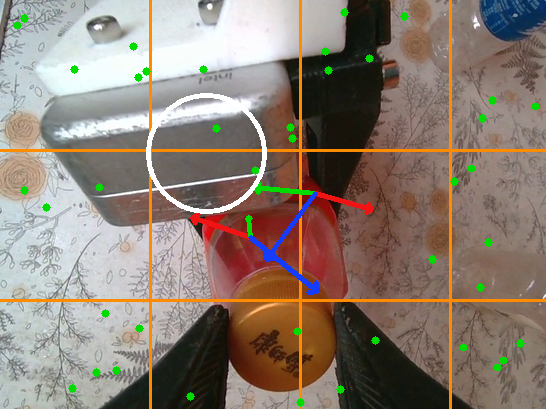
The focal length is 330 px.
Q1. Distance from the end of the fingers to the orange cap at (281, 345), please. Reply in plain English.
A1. Something like 0.9 centimeters.

